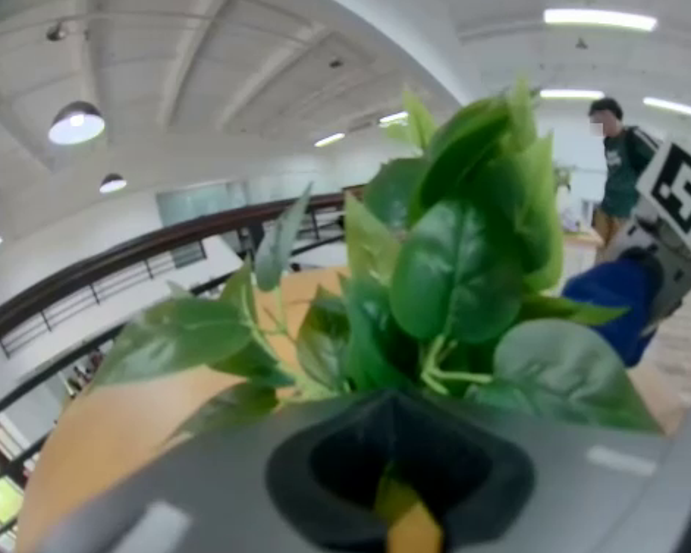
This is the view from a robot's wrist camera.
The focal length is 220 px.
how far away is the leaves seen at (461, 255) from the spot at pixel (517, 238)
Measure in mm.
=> 27
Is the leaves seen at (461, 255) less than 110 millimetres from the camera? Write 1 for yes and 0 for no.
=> 1
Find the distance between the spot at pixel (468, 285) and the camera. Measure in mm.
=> 88
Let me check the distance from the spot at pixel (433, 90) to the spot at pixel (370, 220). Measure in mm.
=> 3008
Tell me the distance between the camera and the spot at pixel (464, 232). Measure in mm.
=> 86
